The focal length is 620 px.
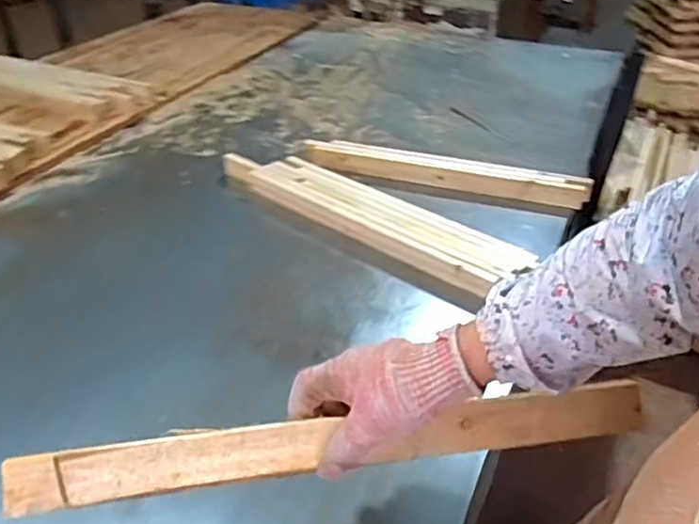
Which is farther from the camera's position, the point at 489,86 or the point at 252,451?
the point at 489,86

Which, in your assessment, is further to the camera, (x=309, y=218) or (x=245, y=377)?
(x=309, y=218)

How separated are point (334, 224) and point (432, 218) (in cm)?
15.8

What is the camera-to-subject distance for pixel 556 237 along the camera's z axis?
1018 millimetres

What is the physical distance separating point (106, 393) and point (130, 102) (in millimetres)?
760

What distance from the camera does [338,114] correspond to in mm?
1367

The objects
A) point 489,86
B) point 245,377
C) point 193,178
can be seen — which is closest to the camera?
point 245,377

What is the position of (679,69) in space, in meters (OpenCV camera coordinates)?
(1.295, -0.756, 2.378)

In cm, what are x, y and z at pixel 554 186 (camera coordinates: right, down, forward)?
(34.9, -12.8, 104.7)

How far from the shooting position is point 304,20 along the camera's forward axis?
1.93m

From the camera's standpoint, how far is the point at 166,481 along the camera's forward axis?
0.48m

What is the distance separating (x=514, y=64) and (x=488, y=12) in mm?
317

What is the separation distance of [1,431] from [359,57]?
126.5cm

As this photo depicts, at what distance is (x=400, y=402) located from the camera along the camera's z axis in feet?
1.52

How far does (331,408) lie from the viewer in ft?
1.66

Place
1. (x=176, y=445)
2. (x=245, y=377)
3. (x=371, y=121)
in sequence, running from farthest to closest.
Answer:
(x=371, y=121), (x=245, y=377), (x=176, y=445)

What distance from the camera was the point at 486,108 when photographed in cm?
138.7

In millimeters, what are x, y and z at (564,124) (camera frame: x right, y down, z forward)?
(471, -300, 1336)

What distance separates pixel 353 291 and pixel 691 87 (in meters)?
2.04

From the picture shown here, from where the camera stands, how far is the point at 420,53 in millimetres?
1699

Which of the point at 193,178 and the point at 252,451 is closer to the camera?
the point at 252,451

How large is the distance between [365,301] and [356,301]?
0.52 inches

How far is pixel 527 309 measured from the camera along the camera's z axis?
446mm
